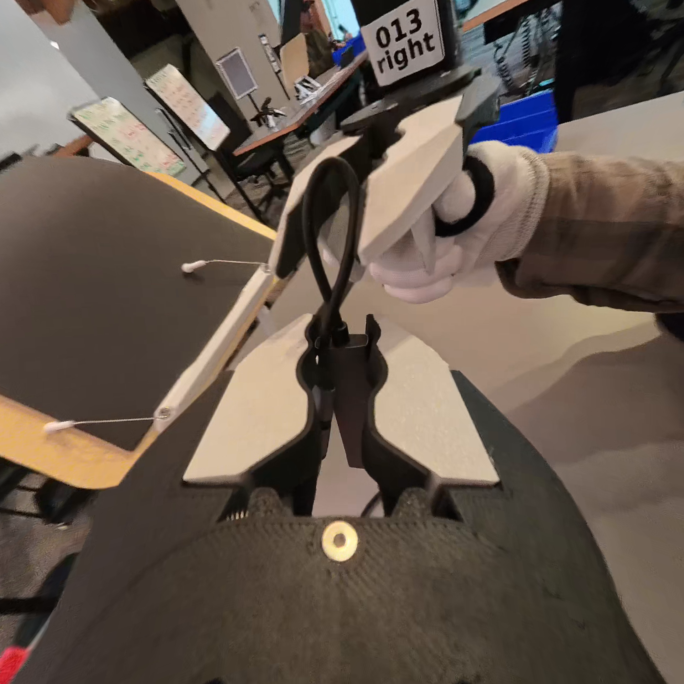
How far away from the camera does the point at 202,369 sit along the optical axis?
0.928ft

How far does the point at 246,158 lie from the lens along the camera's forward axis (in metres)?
2.91

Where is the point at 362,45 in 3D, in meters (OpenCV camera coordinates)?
(0.180, -2.660, 2.570)

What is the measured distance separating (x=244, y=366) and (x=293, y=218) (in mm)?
56

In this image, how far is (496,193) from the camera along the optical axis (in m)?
0.17

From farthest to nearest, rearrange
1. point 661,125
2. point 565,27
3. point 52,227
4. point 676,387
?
point 565,27
point 661,125
point 52,227
point 676,387

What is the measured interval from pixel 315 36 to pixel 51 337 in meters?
3.67

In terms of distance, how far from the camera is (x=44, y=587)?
1.30 meters

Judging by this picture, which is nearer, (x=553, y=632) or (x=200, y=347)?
(x=553, y=632)

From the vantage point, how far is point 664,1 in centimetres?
178.7

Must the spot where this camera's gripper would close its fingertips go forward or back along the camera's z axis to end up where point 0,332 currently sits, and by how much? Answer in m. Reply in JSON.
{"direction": "forward", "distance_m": 0.124}

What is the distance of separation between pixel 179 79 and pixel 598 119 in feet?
5.45

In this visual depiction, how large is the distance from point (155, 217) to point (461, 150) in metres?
0.38

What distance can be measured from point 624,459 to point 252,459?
0.32 m

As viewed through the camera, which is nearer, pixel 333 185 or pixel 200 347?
pixel 333 185

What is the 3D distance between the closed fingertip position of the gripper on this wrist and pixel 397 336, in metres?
0.04

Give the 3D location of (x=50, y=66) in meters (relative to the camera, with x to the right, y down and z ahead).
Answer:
(-3.078, -2.906, 3.026)

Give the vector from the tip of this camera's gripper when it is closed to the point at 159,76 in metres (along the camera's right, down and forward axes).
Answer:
(-0.792, -1.137, 1.099)

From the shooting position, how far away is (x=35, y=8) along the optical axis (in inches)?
179.58

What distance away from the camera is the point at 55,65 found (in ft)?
10.04

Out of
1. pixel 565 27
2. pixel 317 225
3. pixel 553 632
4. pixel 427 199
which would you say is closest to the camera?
pixel 553 632

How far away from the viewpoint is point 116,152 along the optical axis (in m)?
1.08

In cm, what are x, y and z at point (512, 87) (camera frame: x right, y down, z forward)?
(132.4, -198.2, 223.4)

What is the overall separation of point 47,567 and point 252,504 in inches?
93.91

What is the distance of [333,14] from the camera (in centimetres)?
409.8

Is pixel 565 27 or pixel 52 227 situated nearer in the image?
pixel 52 227

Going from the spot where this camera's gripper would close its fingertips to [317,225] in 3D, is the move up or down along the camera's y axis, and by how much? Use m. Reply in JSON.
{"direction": "up", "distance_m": 0.038}
